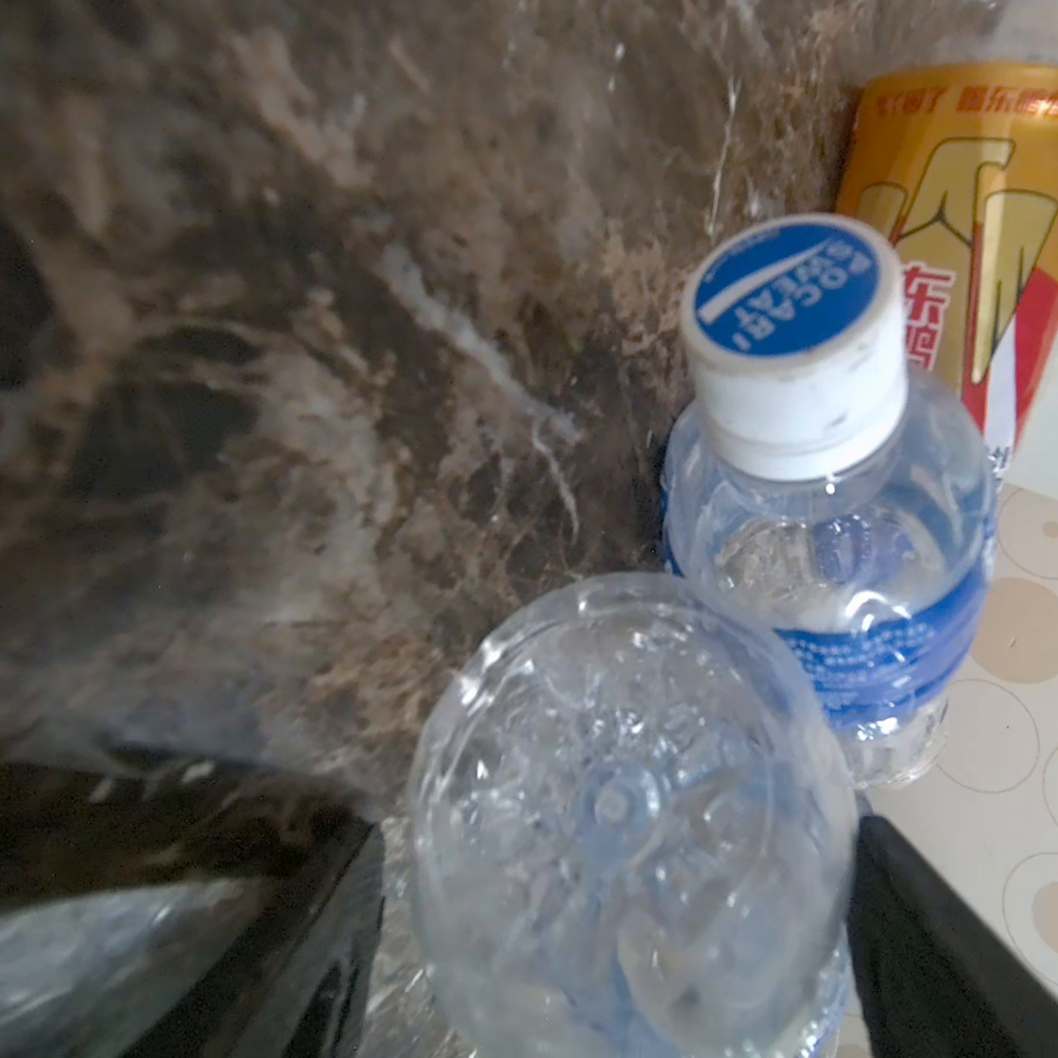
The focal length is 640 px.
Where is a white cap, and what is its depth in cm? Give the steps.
Position in the image: (795, 303)
Edge pixels: (689, 357), (902, 338)
Size in pixels = sqrt((902 - 689)^2 + (357 - 338)^2) = 214 px
Real size: about 2.7 cm
Distance = focal length * real size / size in pixels = 640 * 2.7 / 214 = 8.1 cm
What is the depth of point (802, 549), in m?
0.100
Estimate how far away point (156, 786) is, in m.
0.069
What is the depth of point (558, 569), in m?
0.118
